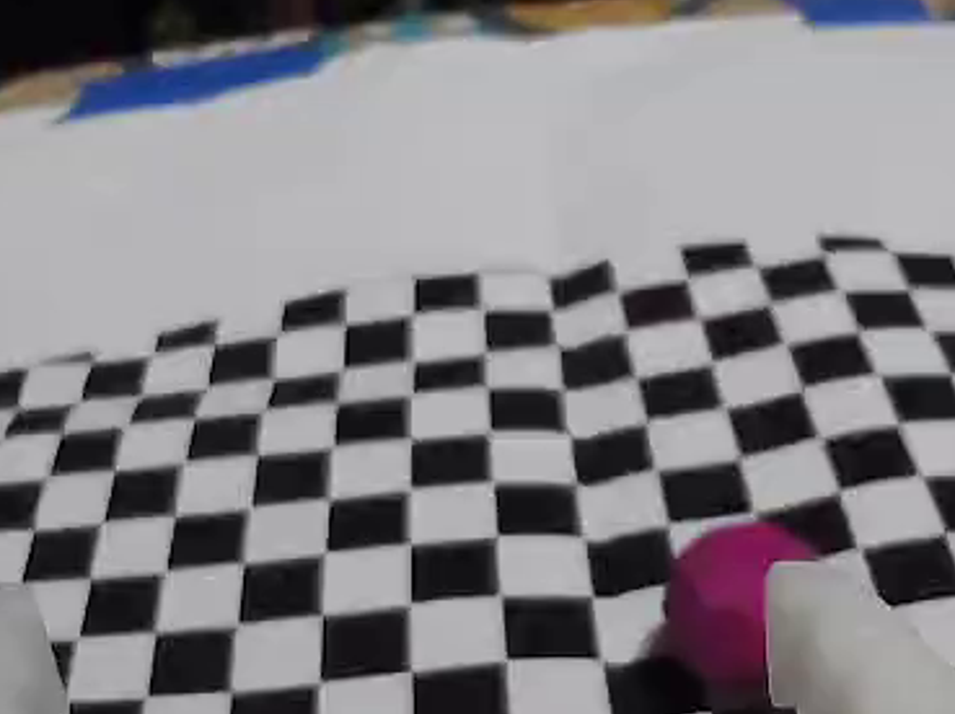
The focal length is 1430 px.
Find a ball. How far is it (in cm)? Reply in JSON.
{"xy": [715, 585], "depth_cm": 26.7}
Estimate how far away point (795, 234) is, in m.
0.428
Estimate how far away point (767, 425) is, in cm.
35.3
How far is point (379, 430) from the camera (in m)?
0.360
